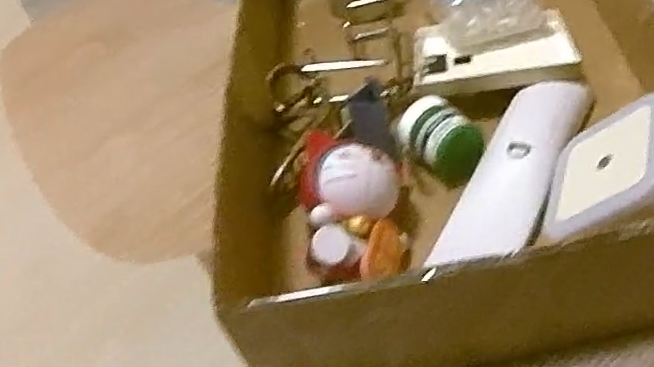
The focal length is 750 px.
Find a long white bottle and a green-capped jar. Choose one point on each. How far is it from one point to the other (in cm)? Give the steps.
Long white bottle: pixel (509, 185), depth: about 34.6 cm
Green-capped jar: pixel (439, 136), depth: about 35.6 cm
Offset across the image: about 4.0 cm
Depth offset = 35.6 - 34.6 = 1.0 cm
Distance = sqrt(offset across the image^2 + depth offset^2) = sqrt(4.0^2 + 1.0^2) = 4.1 cm
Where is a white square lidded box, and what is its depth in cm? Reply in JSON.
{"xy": [614, 166], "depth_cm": 30.5}
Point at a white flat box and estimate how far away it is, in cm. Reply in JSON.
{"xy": [498, 60], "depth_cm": 41.8}
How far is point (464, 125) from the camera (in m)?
0.358
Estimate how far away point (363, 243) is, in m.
0.323
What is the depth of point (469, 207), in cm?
34.5
